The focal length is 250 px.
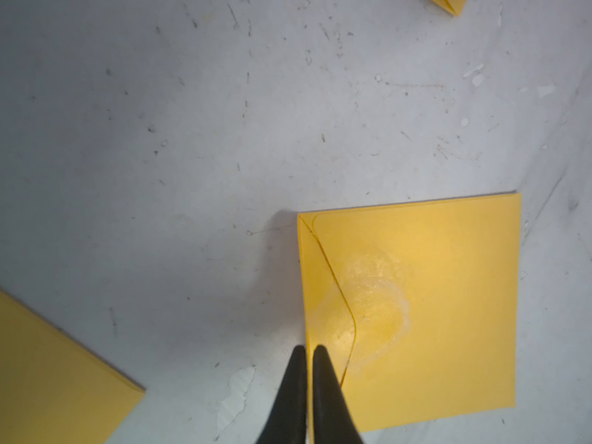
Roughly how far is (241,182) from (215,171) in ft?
0.04

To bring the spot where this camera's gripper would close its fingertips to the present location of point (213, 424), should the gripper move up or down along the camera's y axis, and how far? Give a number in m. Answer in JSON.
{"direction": "down", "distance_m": 0.043}

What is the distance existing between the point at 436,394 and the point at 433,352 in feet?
0.08

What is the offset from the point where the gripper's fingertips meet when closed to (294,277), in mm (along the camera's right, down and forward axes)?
(-7, -25, 22)

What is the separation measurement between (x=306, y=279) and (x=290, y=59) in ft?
0.30

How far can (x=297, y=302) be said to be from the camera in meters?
0.12

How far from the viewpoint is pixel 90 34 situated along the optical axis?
10.1cm

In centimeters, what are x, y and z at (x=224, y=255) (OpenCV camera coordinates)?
(-3.2, 1.4, 11.4)

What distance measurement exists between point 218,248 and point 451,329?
12.2 cm

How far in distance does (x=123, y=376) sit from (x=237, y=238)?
0.08 meters

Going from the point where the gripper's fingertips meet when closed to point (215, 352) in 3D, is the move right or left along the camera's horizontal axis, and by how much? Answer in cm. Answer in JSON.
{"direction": "left", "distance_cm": 4.4}

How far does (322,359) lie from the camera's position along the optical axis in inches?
3.31

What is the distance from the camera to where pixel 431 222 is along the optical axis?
11.6 cm

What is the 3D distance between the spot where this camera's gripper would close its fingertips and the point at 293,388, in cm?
2.4

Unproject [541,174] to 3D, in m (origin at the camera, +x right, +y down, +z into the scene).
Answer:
(0.124, -0.022, 0.116)

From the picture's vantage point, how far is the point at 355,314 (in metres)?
0.12

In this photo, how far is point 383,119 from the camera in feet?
0.36

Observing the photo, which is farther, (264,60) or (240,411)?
(240,411)

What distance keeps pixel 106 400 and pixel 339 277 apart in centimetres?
11.8

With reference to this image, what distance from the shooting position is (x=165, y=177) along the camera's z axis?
10.9 centimetres

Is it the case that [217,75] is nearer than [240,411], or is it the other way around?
[217,75]

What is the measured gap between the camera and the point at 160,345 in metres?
0.12

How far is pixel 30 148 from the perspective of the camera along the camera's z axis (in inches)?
4.15

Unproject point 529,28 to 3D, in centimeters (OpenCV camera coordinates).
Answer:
(10.9, -8.4, 10.7)
